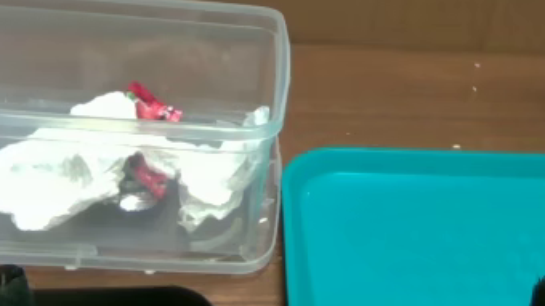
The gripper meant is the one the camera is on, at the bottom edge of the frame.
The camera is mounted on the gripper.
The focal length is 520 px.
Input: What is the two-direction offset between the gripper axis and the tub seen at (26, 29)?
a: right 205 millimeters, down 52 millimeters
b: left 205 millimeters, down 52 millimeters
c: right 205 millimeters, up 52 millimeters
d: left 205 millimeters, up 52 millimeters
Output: b
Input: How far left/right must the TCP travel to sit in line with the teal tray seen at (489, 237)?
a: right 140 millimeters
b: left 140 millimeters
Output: a
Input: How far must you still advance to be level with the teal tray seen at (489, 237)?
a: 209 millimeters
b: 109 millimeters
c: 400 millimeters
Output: a
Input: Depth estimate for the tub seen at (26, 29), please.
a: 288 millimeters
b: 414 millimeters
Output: b
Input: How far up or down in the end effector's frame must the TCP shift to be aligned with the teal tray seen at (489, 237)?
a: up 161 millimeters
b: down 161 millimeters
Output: b
